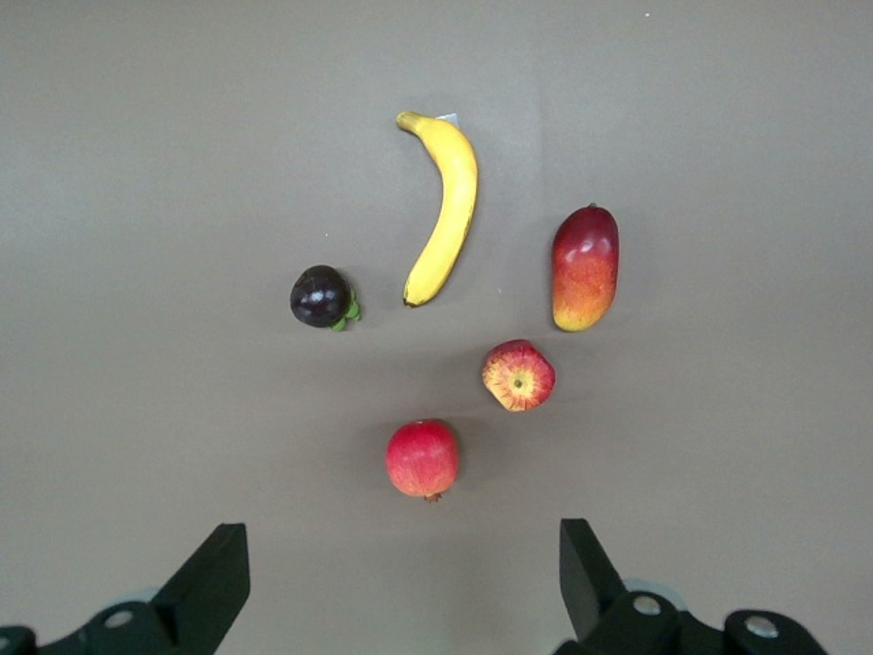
Q: The red-and-yellow mango-like fruit located at <587, 238>, length end to end in centimetres?
A: 11.5
Q: Please tell me the depth of the dark round fruit located at <322, 292> as seen from the camera. Measure in centimetres.
A: 51.3
Q: Would you mind estimating how wide the apple located at <516, 371> is in centimetres?
A: 7.2
Q: narrower than 10 centimeters, the red-and-yellow mango-like fruit located at <587, 238>?
A: Yes.
